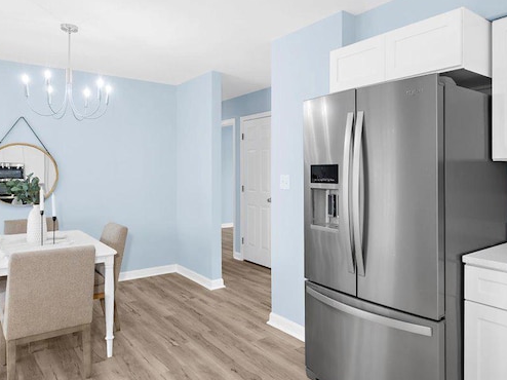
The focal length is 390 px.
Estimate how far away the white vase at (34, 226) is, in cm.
310.4
